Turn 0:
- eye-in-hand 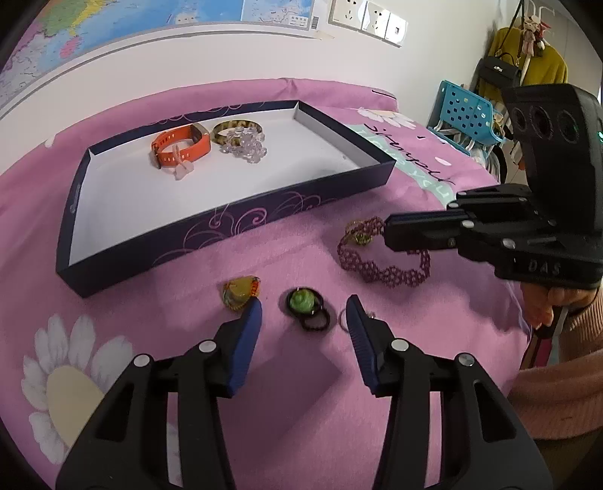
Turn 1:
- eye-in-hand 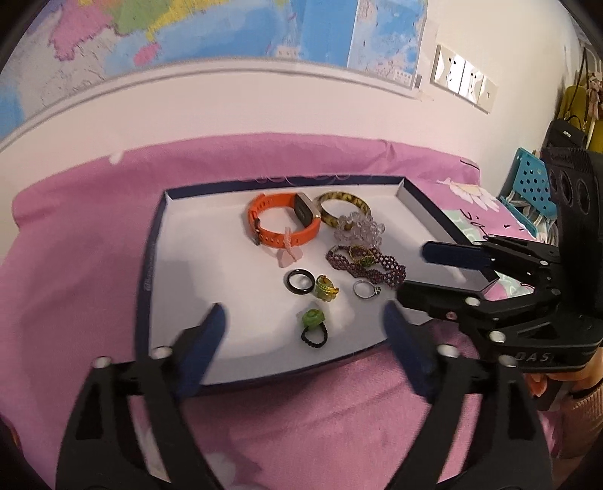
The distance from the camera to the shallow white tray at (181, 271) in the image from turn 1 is 0.162m.
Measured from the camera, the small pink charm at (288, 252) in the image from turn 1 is 0.176m away.
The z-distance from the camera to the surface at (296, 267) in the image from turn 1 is 0.181m.
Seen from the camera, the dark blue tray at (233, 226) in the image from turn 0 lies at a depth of 0.144m.
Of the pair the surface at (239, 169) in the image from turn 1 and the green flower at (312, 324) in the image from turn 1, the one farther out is the surface at (239, 169) in the image from turn 1.
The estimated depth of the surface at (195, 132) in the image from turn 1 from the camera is 0.257m.
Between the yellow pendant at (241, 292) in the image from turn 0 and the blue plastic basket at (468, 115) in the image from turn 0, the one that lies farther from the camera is the blue plastic basket.
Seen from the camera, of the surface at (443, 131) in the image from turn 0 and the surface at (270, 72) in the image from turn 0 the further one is the surface at (443, 131) in the image from turn 0.
